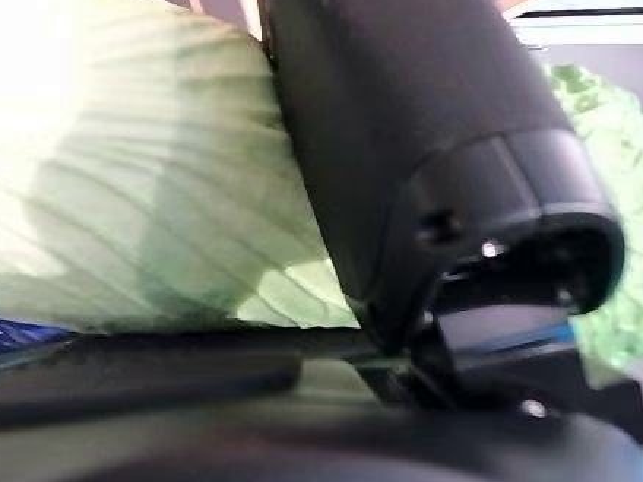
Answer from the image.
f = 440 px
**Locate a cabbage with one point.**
(22,187)

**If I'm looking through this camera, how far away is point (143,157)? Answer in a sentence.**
The estimated depth of point (143,157) from the camera is 8.9 cm.

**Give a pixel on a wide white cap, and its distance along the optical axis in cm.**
This photo doesn't show any wide white cap.

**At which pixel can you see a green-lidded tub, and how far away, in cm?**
I can't see the green-lidded tub here.

